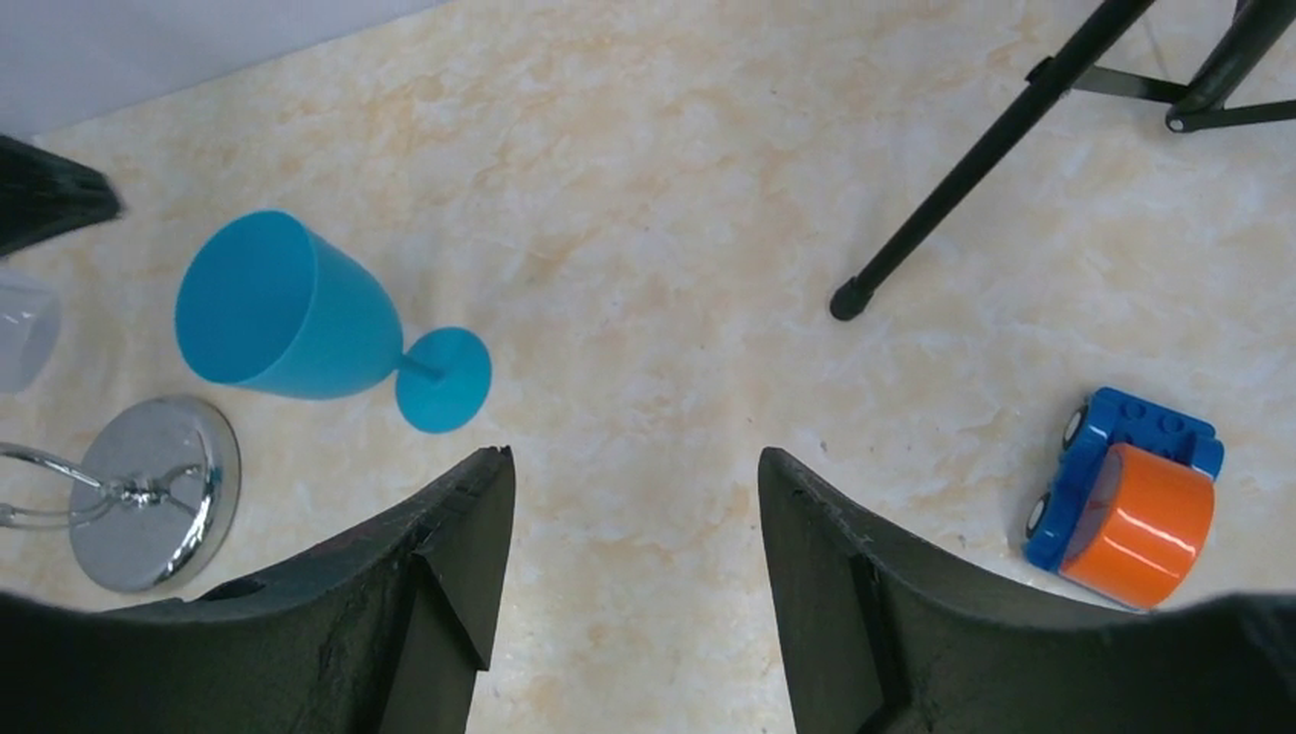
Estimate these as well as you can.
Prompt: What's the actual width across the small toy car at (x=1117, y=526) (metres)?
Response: 0.068

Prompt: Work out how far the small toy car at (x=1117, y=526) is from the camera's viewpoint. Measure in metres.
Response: 0.259

